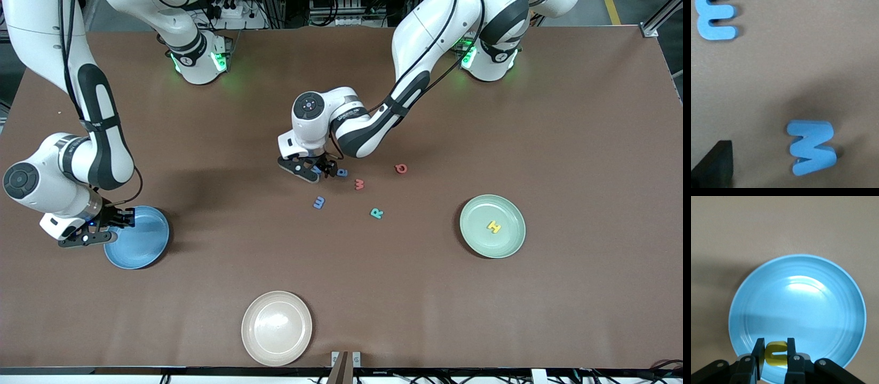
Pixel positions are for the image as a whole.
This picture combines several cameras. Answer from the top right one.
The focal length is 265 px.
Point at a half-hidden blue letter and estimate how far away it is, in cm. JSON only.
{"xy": [811, 147], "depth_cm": 18.1}
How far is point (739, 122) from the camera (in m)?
0.184
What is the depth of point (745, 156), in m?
0.187
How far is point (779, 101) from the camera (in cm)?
18.4
